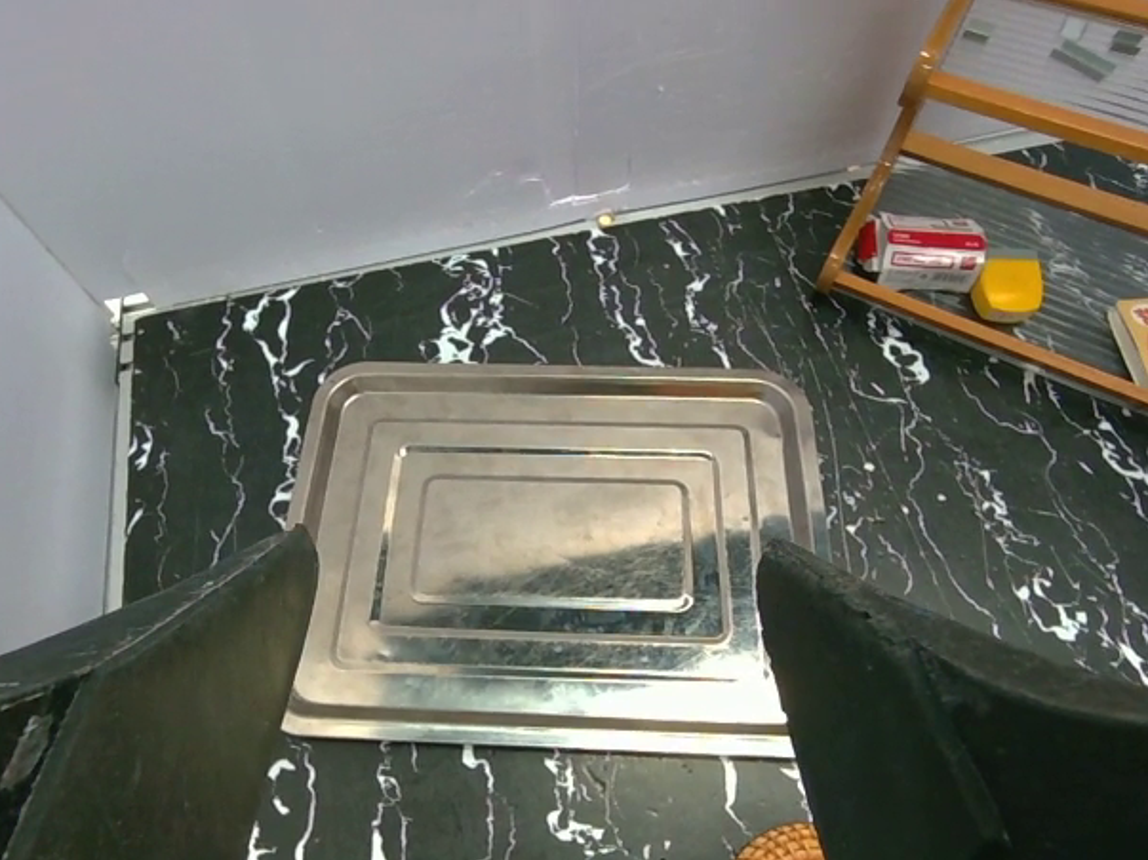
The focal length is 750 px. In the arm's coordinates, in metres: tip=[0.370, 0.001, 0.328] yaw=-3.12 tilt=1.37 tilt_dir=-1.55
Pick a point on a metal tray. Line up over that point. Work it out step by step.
Metal tray: pixel (539, 537)
Spot straight below the gripper: (549, 756)
Error right in the picture ≈ -0.006 m
Error up in the picture ≈ 0.133 m
Picture right, in the arm's axes = (cos(yaw), sin(yaw)) = (cos(-3.12), sin(-3.12)) = (-1.000, -0.022)
Picture up, in the arm's axes = (-sin(yaw), cos(yaw)) = (0.022, -1.000)
Move = error right * picture right + error up * picture up = -0.006 * (-1.000, -0.022) + 0.133 * (0.022, -1.000) = (0.009, -0.133) m
New position = tip + move = (0.370, 0.001) + (0.009, -0.133) = (0.379, -0.132) m
Length of the move = sqrt(0.009^2 + (-0.133)^2) = 0.133 m
Lined up before moving (within 0.02 m)? 0.133 >= 0.02, so no
